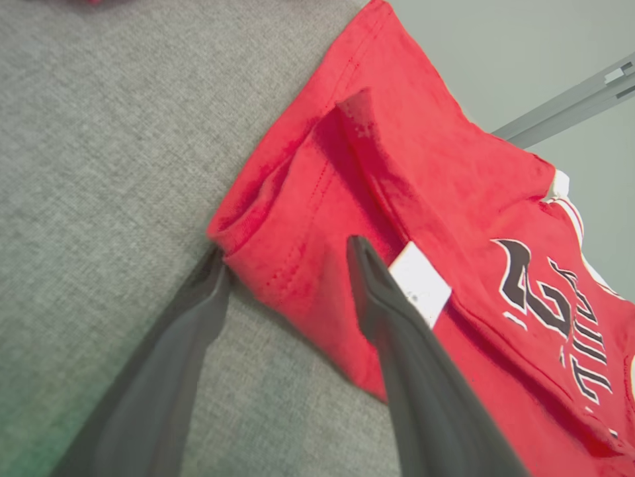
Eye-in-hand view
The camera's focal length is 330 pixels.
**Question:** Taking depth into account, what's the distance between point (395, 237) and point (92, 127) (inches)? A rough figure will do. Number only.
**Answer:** 4

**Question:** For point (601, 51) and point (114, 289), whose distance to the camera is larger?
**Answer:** point (601, 51)

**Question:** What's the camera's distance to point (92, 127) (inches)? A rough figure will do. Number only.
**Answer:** 3

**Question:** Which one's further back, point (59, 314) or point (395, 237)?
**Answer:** point (395, 237)

